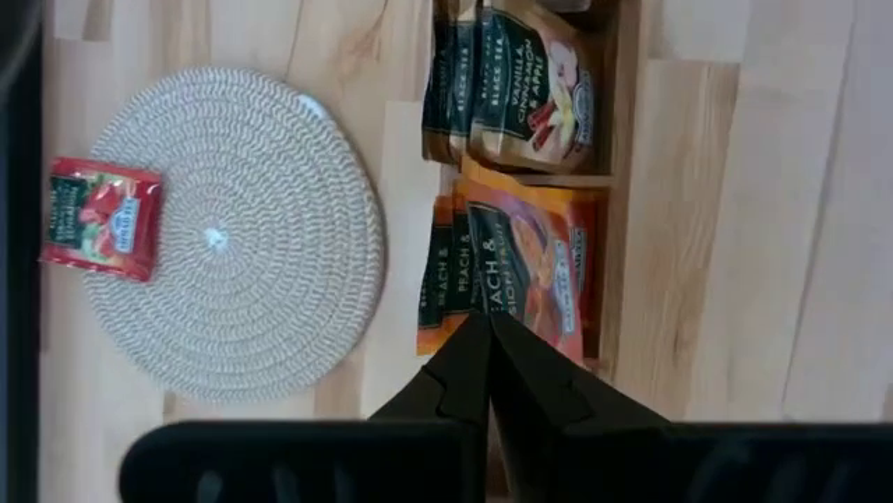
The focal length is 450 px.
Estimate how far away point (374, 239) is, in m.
0.244
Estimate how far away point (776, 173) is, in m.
0.215
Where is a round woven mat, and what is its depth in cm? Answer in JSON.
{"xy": [229, 229], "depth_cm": 25.9}
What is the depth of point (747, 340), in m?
0.223
